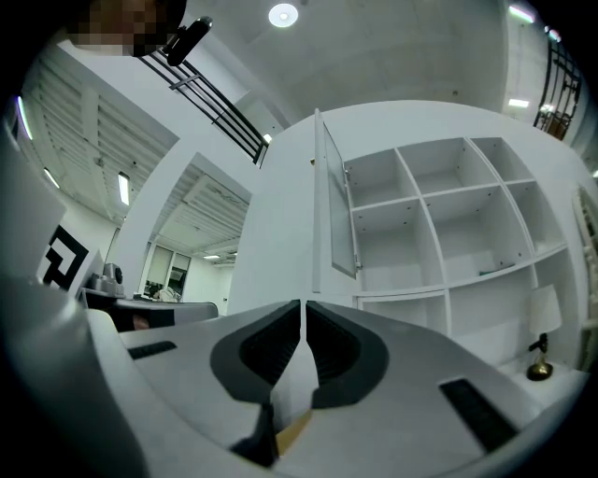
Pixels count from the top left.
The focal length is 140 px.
[INFO] front-most of the spot at pixel x=239, y=290, the spot at pixel x=419, y=260: The spot at pixel x=419, y=260
[INFO] the spot at pixel x=179, y=219 depth: 295.5 centimetres
[INFO] estimated depth of the spot at pixel x=284, y=240: 105.3 centimetres
[INFO] lens-to-spot at pixel x=414, y=229 distance: 54.5 centimetres
[INFO] the spot at pixel x=345, y=145 depth: 113.4 centimetres
[INFO] distance from camera to the spot at pixel x=229, y=220: 286.1 centimetres
